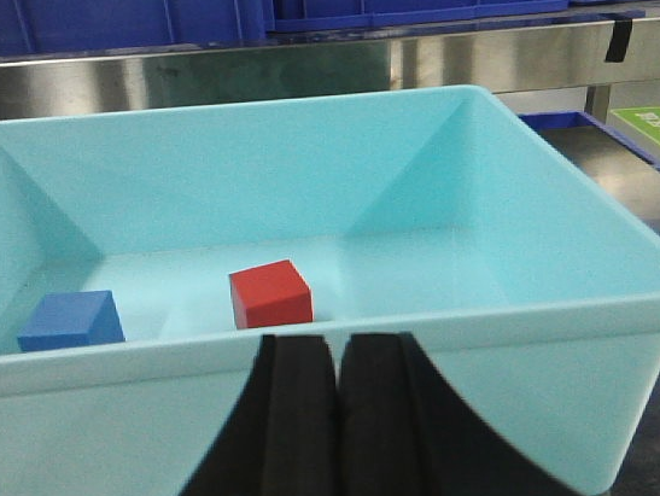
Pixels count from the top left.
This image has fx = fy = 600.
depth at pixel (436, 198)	16 in
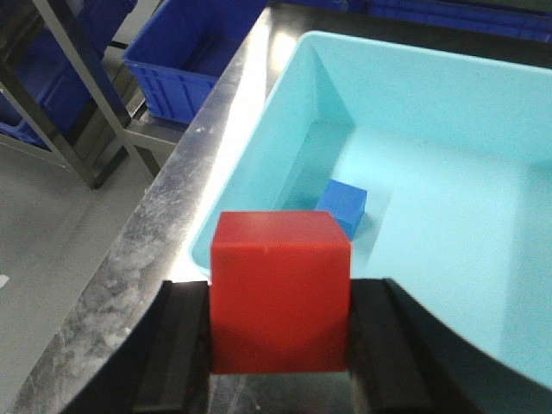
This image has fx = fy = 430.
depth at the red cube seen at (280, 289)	4 in
